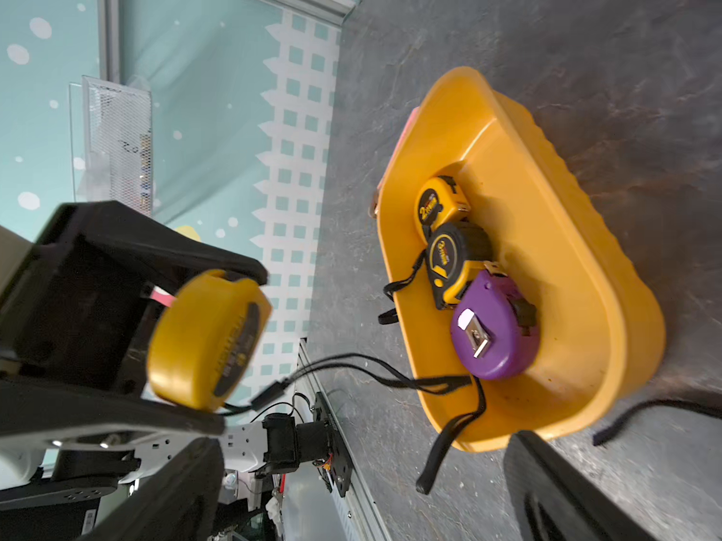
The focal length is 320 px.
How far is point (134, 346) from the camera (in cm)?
17.5
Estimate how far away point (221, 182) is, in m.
0.717
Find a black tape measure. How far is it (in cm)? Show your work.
Location: (461, 254)
Edges: (448, 222), (467, 287)
Size in the image = √((467 − 448)² + (287 − 222)²) = 68 px
Actual size ≈ 5.6 cm
Distance from the camera = focal length × actual size / size in the image = 320 × 5.6 / 68 = 26.4 cm
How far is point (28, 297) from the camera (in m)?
0.137
